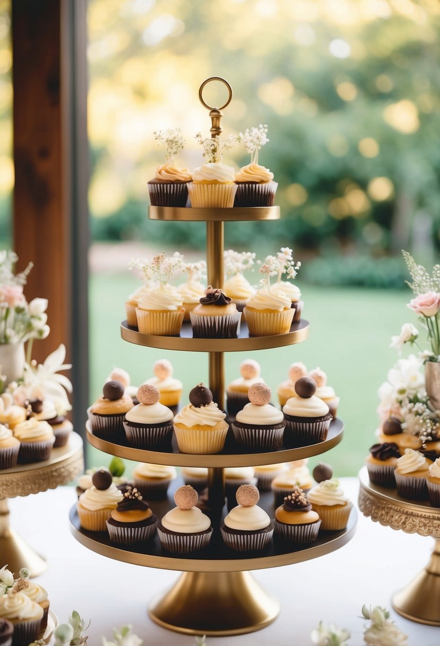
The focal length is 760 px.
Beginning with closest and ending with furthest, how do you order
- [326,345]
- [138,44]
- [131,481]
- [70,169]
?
[131,481] → [70,169] → [138,44] → [326,345]

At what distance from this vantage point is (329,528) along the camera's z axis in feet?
7.79

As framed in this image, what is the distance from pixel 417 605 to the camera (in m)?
2.42

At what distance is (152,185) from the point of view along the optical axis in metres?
2.31

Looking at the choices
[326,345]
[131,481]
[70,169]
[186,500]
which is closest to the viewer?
[186,500]

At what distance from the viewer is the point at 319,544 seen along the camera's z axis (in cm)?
223

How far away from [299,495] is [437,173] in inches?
167

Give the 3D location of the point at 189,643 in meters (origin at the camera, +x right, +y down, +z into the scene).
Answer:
(-0.09, 0.94, 2.25)

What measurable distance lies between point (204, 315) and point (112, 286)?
403cm

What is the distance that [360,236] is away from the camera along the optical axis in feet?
19.5

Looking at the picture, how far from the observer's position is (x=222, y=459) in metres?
2.10

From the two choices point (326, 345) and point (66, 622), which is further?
point (326, 345)

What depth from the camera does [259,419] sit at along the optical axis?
221 centimetres

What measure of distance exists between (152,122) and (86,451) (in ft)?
8.52

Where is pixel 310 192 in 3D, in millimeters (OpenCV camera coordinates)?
(705, -1018, 5961)

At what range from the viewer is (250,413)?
7.32ft

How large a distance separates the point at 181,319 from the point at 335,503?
746 mm

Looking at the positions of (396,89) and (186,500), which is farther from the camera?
(396,89)

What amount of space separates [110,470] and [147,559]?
77 cm

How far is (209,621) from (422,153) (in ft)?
14.7

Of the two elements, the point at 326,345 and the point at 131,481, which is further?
the point at 326,345

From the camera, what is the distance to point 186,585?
2416 mm

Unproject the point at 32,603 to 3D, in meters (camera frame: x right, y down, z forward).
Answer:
(-0.48, 0.71, 1.95)
